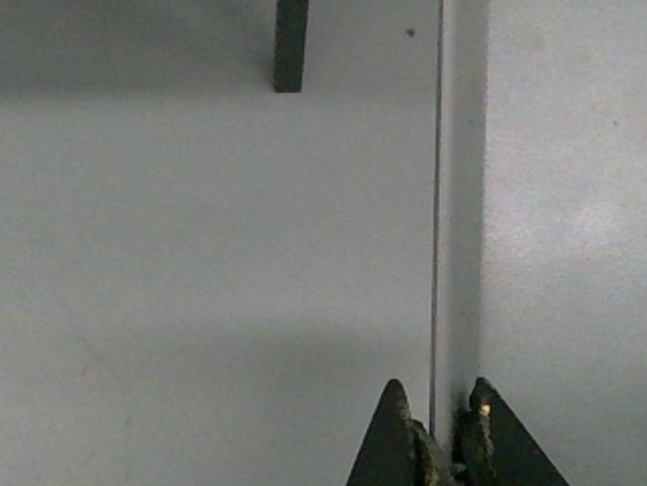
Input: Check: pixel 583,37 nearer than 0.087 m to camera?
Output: No
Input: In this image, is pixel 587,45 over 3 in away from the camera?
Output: Yes
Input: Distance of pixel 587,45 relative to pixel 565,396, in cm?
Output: Estimated: 4.9 cm.
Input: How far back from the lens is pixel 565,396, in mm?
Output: Looks like 105 mm.
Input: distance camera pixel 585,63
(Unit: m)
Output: 0.113 m, roughly.
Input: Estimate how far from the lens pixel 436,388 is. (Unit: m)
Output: About 0.091 m.
